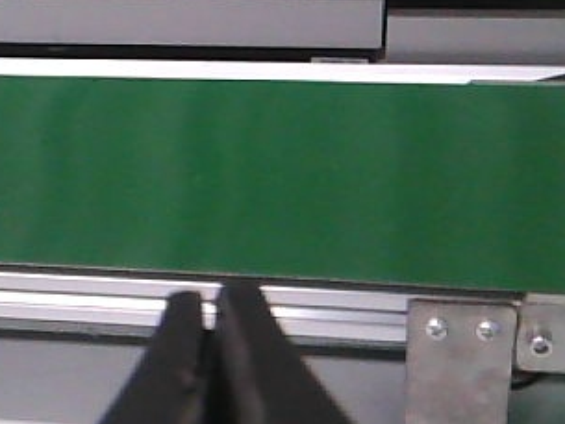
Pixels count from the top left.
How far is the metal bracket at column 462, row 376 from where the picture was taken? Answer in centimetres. Looks like 31 cm.
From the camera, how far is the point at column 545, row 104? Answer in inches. Estimated at 16 in.
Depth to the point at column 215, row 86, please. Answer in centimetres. Around 42 cm.
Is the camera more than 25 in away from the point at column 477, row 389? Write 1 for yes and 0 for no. 0
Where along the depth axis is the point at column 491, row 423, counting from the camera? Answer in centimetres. 32 cm, roughly.
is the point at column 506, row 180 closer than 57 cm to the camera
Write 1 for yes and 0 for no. 1
